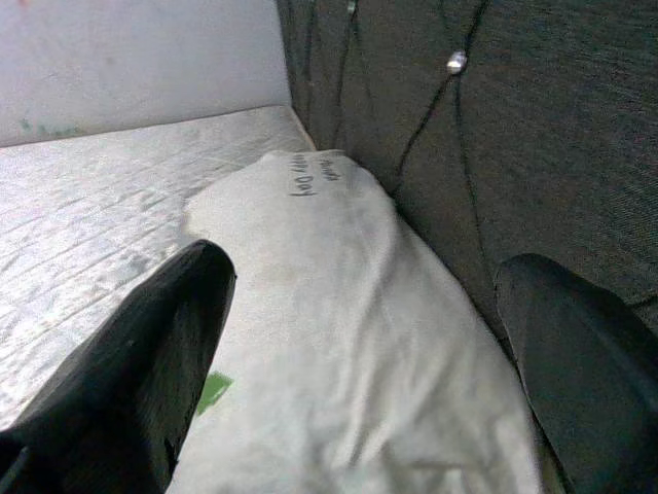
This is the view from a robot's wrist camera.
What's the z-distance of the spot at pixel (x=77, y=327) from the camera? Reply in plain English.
Seen from the camera, the spot at pixel (x=77, y=327) lies at a depth of 622mm.
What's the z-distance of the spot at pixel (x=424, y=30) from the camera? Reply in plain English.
Seen from the camera, the spot at pixel (x=424, y=30) lies at a depth of 389mm.
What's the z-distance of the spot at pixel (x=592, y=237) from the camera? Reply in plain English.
Seen from the camera, the spot at pixel (x=592, y=237) lies at a depth of 240mm.
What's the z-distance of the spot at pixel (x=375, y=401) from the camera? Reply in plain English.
Seen from the camera, the spot at pixel (x=375, y=401) lies at a depth of 310mm.
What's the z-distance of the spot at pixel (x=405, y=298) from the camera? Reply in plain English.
Seen from the camera, the spot at pixel (x=405, y=298) lies at a depth of 374mm.
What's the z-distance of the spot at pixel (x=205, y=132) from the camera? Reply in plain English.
Seen from the camera, the spot at pixel (x=205, y=132) lies at a depth of 1267mm.
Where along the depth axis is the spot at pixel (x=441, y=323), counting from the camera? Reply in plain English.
The distance between the lens and the spot at pixel (x=441, y=323) is 356mm.
